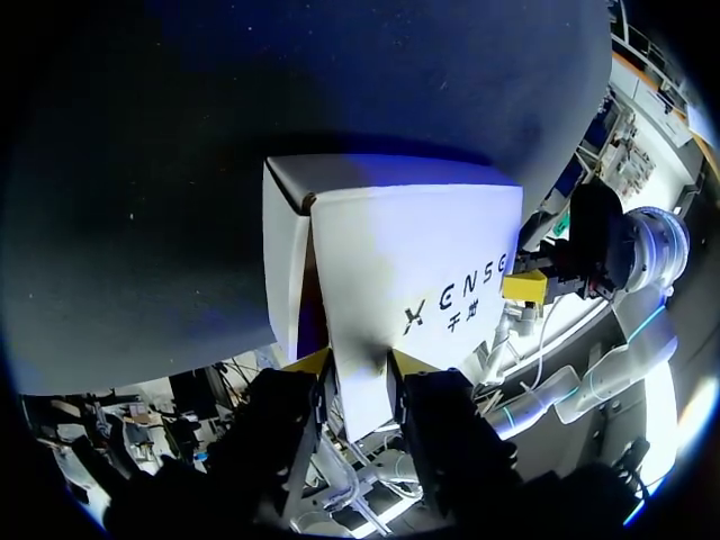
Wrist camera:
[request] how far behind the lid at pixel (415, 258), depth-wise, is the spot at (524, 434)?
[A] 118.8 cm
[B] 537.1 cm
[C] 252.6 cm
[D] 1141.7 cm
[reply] [C] 252.6 cm
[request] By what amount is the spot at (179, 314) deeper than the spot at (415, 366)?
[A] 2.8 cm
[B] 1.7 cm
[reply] [A] 2.8 cm
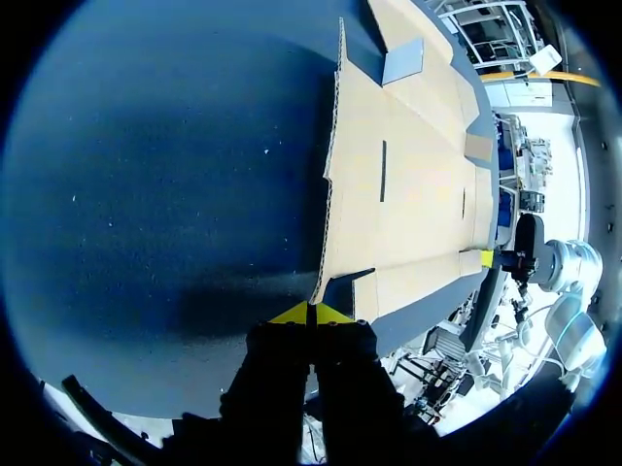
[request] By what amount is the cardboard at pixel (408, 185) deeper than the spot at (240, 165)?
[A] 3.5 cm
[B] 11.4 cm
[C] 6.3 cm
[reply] [C] 6.3 cm
